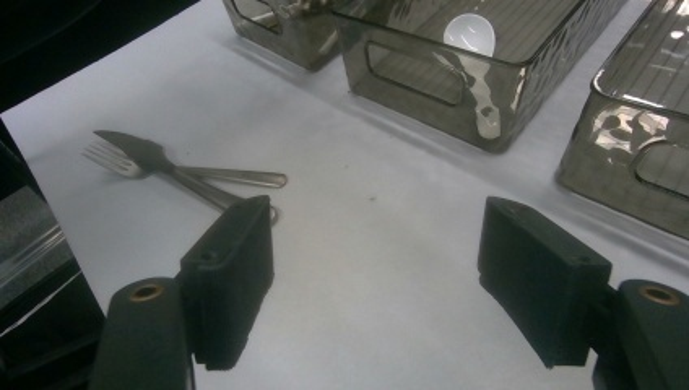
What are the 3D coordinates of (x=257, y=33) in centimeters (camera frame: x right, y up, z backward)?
(-9.3, 17.5, -38.0)

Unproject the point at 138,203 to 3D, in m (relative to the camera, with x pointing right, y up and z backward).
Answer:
(-0.172, -0.007, -0.294)

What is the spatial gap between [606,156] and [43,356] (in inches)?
16.74

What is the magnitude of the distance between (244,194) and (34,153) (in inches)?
10.22

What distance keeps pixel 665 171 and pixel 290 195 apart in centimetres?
22.4

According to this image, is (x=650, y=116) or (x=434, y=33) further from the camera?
(x=434, y=33)

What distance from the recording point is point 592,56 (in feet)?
0.96

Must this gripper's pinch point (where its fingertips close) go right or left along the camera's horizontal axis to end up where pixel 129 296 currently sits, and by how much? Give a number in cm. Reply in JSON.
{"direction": "left", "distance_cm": 4.9}

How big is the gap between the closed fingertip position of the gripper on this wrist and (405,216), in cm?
13.2

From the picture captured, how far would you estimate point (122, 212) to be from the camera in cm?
29.3

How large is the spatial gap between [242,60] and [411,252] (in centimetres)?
29.5

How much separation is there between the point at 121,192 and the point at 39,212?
1.35 meters

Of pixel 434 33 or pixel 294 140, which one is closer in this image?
pixel 294 140

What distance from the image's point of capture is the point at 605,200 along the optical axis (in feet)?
0.70

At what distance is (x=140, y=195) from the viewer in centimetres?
30.0

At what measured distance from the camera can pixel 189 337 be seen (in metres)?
0.07

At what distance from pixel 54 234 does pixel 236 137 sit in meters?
1.29

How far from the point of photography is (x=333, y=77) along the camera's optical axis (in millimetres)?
344

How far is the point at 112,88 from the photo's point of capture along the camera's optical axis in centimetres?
40.9

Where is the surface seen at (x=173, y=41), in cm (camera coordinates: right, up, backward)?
(-21.8, 19.6, -44.8)

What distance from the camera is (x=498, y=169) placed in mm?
248

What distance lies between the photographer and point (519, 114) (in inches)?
9.08

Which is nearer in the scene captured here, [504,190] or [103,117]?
[504,190]

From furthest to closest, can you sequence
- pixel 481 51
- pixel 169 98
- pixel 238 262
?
pixel 169 98 → pixel 481 51 → pixel 238 262

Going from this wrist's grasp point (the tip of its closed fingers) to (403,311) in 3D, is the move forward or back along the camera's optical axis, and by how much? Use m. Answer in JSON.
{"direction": "forward", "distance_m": 0.093}

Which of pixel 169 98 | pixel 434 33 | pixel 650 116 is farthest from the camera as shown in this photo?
pixel 169 98

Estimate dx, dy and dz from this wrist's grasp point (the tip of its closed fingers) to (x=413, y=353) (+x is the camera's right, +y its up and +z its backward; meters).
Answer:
(0.029, -0.079, -0.079)
